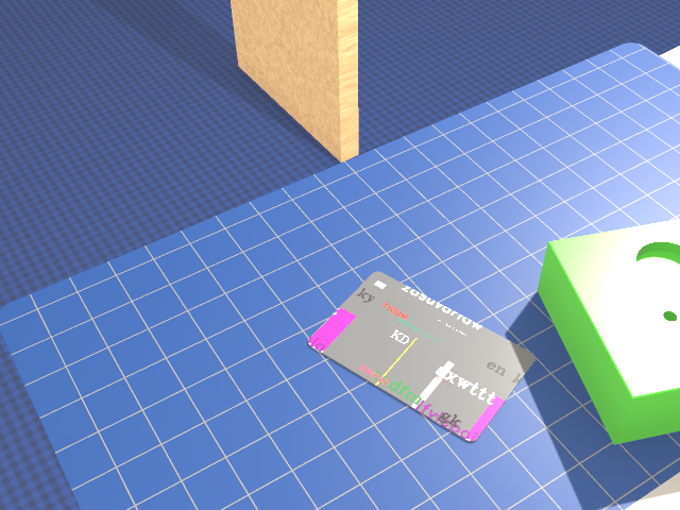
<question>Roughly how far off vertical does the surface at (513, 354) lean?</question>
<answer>90 degrees</answer>
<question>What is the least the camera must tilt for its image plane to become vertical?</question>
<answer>47 degrees</answer>
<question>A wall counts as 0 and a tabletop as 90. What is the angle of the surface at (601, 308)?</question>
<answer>90 degrees</answer>
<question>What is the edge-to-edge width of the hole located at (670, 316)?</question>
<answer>0.005 m</answer>
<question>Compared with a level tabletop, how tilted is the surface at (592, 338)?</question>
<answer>90 degrees</answer>
